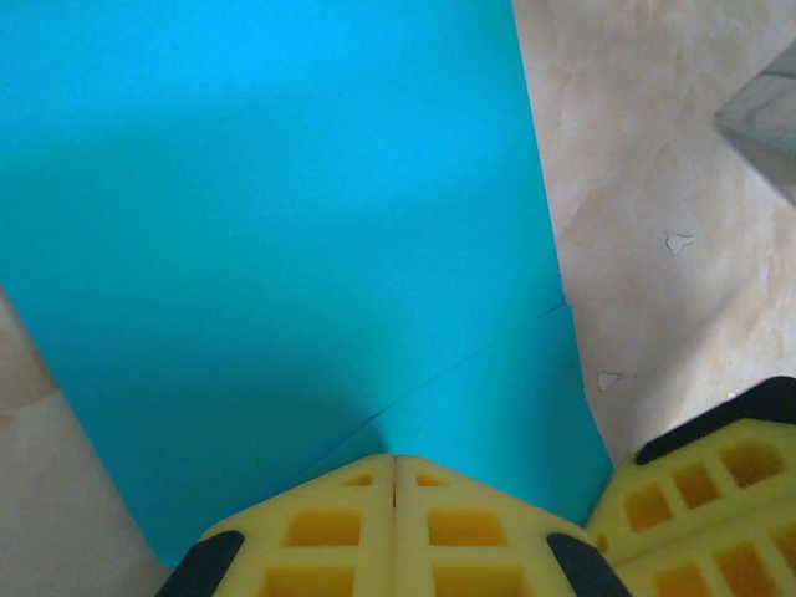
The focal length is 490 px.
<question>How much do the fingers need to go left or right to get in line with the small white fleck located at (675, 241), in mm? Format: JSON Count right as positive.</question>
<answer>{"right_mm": 88}</answer>
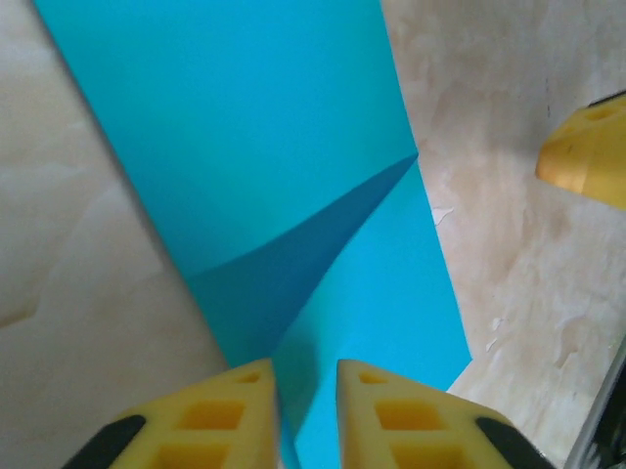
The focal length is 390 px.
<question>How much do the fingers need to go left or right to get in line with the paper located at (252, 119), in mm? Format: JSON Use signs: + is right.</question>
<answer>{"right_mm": -16}</answer>
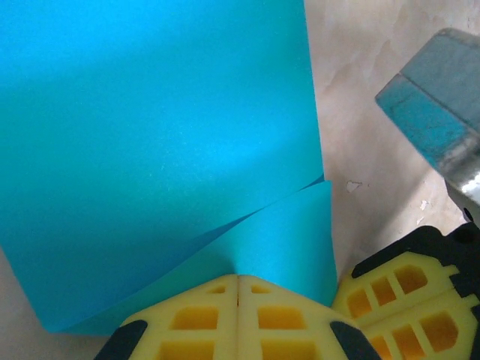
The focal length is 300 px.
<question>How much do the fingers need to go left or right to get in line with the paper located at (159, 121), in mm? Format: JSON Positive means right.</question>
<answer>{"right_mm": -20}</answer>
